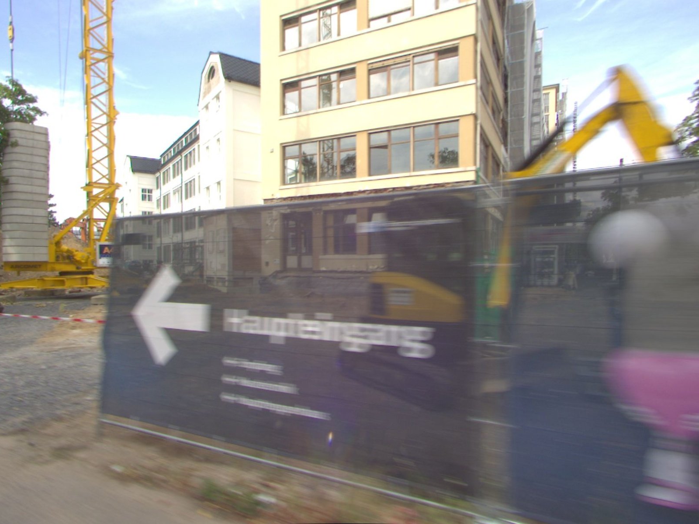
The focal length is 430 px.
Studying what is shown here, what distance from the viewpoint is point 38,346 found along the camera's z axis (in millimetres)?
8586

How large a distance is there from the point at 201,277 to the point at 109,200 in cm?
1886

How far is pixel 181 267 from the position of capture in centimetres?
353

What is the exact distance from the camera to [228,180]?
1484 inches

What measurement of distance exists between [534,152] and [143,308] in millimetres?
4457

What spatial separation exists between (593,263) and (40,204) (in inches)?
763

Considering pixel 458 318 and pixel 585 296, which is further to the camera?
pixel 458 318

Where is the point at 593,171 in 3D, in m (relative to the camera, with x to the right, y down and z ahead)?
(1.24, -0.44, 2.22)

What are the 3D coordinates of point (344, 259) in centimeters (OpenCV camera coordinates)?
(-4, -2, 288)

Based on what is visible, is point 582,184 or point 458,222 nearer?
point 582,184

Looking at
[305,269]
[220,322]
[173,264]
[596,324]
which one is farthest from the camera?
[173,264]

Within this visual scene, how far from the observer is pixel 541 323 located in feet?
7.51

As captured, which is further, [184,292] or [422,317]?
[184,292]

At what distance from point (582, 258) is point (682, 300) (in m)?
0.45

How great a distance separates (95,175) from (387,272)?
1959cm

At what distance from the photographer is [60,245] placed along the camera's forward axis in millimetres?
18525

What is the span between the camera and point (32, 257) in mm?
16148

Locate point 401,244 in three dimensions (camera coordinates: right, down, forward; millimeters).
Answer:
(323, -105, 2696)

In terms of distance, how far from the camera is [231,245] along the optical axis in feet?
11.0

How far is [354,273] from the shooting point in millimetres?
2835

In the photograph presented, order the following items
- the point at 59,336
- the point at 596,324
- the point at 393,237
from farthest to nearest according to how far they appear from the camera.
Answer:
the point at 59,336 → the point at 393,237 → the point at 596,324

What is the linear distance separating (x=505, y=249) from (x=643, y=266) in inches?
24.9

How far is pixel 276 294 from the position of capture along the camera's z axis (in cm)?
307
